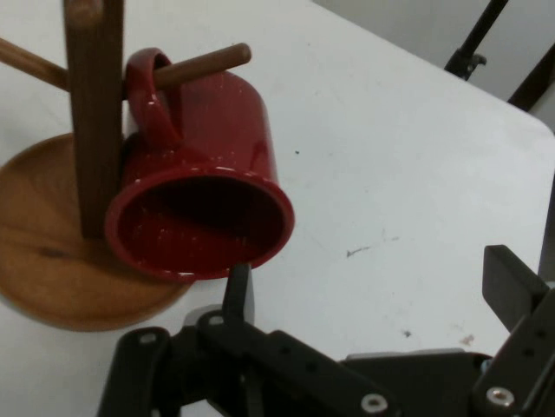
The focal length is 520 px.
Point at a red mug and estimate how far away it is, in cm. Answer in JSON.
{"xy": [201, 208], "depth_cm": 33.0}
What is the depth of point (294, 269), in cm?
38.1
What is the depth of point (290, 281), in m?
0.38
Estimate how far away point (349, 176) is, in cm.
44.8
